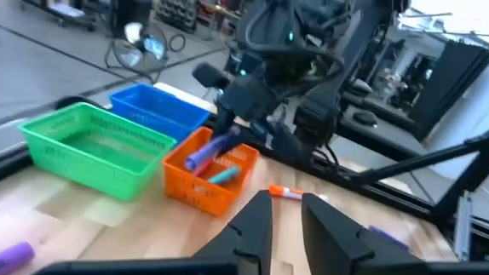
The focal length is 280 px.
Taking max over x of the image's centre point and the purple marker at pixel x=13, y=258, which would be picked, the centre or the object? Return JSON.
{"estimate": "the centre"}
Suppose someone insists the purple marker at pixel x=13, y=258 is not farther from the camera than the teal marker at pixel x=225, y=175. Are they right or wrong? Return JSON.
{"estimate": "right"}
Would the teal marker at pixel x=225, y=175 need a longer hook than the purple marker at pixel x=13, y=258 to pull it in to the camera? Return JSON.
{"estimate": "yes"}
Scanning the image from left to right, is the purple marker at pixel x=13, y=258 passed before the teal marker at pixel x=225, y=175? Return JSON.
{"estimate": "yes"}
